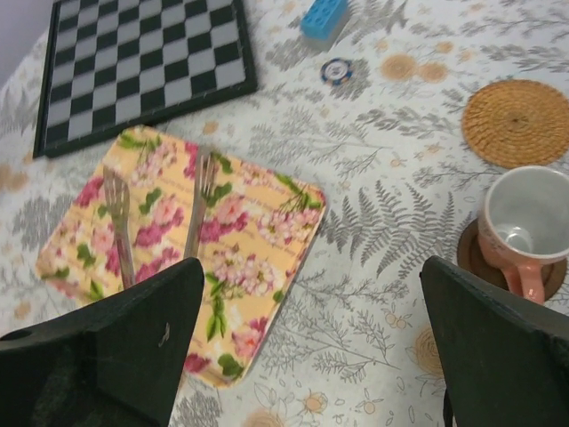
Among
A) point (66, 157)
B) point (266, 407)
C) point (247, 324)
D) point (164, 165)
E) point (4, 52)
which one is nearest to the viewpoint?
point (266, 407)

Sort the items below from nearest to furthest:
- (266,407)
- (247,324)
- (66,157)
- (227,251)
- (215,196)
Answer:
1. (266,407)
2. (247,324)
3. (227,251)
4. (215,196)
5. (66,157)

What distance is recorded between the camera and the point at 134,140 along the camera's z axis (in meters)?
0.510

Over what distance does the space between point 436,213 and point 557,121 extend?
0.152 meters

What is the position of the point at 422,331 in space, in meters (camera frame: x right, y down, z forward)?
(0.122, 0.104, 0.329)

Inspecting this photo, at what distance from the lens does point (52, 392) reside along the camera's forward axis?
0.223 feet

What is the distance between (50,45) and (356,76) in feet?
1.584

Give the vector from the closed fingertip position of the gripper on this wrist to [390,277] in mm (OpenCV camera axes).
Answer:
(89, 40, 206)

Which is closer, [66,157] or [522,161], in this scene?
[522,161]

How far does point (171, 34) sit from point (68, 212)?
0.276 metres

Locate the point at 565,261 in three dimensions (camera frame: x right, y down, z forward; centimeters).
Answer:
(24.2, 4.1, 31.0)

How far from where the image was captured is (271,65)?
0.501 meters

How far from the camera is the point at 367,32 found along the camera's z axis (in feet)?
1.565

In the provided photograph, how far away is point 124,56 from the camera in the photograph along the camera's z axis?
21.95 inches

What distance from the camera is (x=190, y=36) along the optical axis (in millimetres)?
534

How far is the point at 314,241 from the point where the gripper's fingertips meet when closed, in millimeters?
243

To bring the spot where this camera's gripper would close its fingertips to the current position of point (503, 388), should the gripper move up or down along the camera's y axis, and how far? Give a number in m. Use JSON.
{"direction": "down", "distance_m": 0.019}

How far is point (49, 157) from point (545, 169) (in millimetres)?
583

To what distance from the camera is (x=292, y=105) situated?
1.529 feet

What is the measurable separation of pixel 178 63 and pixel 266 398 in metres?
0.423

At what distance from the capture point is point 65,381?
71 mm

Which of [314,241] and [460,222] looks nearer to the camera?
[460,222]

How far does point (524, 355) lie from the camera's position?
0.073m

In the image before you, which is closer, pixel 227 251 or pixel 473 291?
pixel 473 291

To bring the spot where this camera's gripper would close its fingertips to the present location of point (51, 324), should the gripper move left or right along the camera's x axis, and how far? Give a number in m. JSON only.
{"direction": "left", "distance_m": 0.062}

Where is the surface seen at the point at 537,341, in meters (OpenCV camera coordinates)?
(0.048, 0.024, 0.069)

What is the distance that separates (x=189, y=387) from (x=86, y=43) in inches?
20.36
